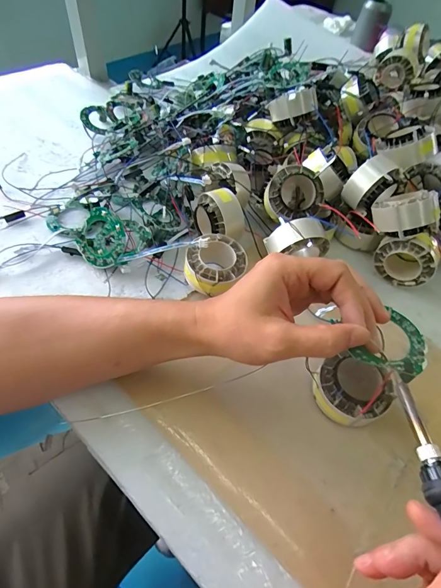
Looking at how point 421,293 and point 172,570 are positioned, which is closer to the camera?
point 421,293

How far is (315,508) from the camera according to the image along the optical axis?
286 mm

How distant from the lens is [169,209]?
466mm

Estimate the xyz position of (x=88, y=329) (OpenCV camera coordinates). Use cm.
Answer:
(-10.4, 2.8, 28.0)

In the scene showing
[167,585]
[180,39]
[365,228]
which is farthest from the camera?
[180,39]

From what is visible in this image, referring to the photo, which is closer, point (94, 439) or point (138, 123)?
point (94, 439)

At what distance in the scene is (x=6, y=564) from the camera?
1.132ft

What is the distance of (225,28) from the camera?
0.92 metres

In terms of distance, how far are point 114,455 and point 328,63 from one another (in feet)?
1.98

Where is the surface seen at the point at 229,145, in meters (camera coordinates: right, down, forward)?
(0.011, -0.201, 0.479)

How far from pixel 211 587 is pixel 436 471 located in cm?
17.4

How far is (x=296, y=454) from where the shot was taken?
1.030 feet

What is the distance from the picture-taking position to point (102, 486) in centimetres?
39.1

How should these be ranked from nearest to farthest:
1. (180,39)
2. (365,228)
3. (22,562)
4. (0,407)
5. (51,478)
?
1. (0,407)
2. (22,562)
3. (51,478)
4. (365,228)
5. (180,39)

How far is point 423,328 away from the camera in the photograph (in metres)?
0.41

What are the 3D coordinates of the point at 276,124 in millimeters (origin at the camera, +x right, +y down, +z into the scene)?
(82, -247, 517)

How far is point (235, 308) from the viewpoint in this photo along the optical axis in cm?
25.7

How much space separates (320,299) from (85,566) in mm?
357

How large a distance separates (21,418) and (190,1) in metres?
2.38

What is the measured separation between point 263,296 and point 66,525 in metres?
0.33

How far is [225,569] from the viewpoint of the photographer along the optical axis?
255mm

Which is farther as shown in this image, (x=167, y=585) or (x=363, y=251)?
(x=167, y=585)

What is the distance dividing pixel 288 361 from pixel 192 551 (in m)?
0.17
